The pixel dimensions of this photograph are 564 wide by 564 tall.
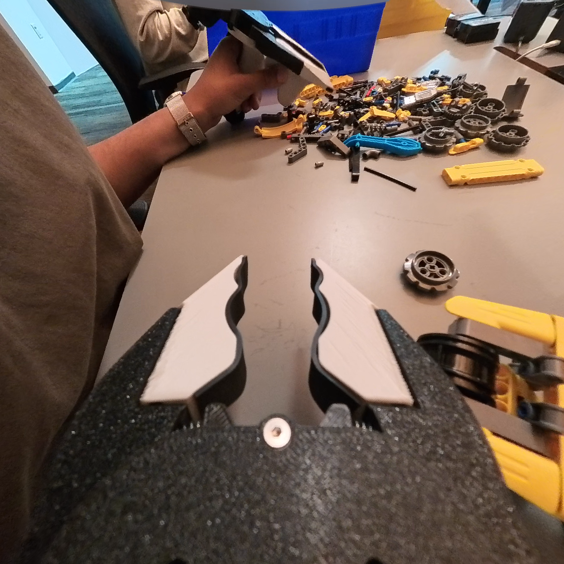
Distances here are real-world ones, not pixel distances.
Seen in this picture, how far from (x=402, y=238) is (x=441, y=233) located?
36mm

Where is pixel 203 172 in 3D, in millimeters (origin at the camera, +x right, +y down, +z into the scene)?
(-104, -146, 315)

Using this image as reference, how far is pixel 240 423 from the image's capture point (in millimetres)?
153

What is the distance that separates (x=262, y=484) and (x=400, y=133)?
1.270 feet

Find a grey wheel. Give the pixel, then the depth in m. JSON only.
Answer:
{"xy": [430, 271], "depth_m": 0.187}

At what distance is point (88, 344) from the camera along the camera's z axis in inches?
6.95

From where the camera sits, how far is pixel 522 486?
0.075m

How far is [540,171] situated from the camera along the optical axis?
239 mm

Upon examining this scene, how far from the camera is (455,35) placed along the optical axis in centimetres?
47.5

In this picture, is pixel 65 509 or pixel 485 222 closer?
pixel 65 509

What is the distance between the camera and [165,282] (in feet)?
0.729

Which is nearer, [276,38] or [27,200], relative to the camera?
[27,200]

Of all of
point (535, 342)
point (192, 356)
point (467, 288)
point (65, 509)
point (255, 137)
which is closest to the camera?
point (65, 509)

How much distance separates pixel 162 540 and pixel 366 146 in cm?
35.2

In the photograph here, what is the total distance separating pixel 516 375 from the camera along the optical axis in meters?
0.101

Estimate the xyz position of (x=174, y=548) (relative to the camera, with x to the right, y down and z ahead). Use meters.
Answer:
(-0.017, 0.042, 0.038)

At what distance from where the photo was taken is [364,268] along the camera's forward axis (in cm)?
20.8

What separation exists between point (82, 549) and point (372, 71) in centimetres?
61.6
